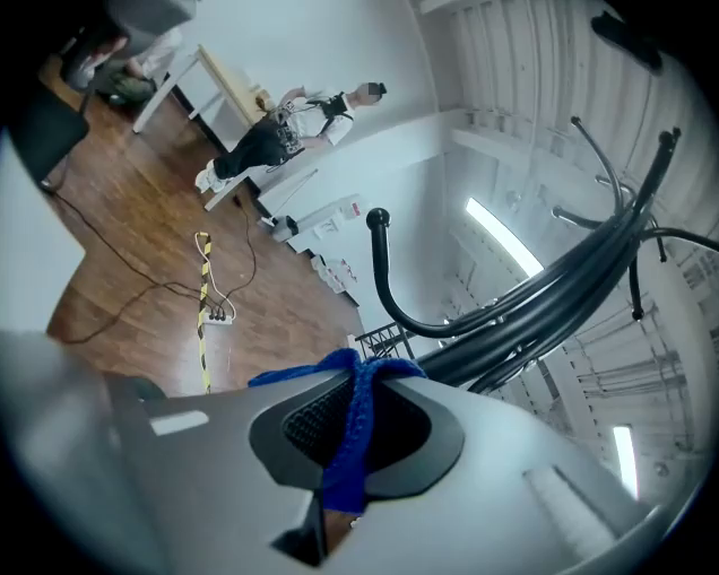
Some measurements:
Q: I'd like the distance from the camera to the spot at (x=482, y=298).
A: It's 3.58 meters away.
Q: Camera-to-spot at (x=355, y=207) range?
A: Close to 2.23 meters.
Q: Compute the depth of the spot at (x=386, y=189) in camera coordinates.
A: I'd say 2.31 meters.
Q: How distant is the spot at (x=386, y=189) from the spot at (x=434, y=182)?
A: Best guess: 0.83 meters.
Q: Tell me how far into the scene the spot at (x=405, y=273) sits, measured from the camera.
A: Looks like 4.05 meters.
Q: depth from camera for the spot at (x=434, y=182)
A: Roughly 2.32 meters from the viewpoint.
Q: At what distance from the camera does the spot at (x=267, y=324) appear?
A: The spot at (x=267, y=324) sits about 1.34 meters away.
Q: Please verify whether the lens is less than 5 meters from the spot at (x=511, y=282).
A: yes
